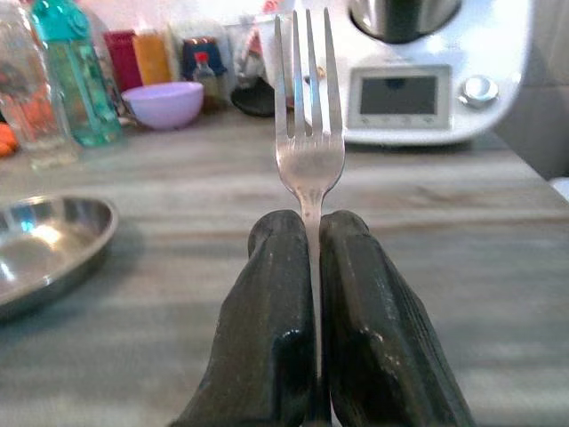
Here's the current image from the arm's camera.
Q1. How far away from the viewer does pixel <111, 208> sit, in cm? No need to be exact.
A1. 29

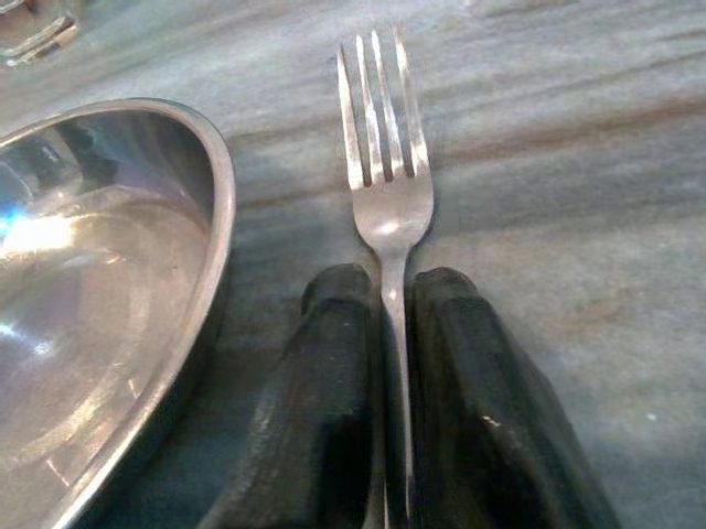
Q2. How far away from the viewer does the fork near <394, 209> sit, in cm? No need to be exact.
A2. 12

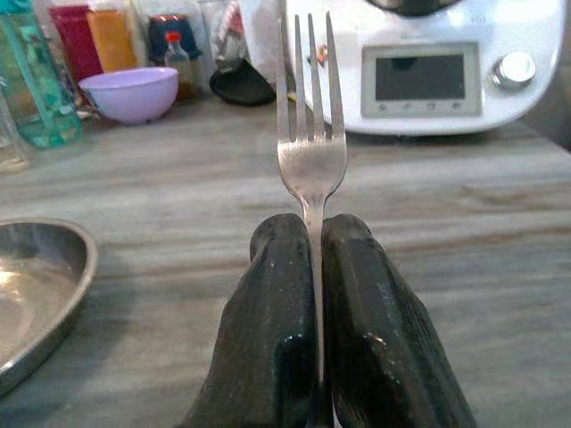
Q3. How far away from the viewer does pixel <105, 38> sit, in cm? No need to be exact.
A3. 56

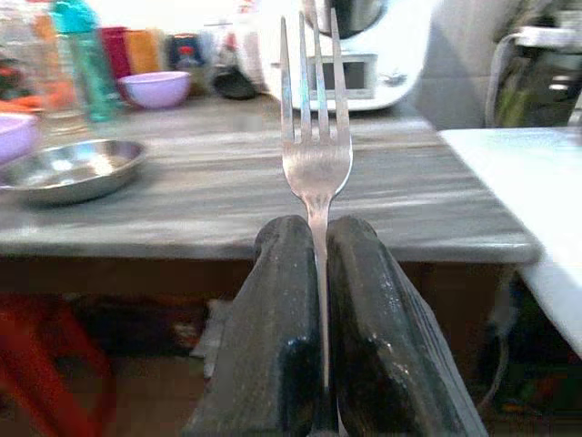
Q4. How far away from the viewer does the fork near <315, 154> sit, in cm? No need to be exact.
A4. 12

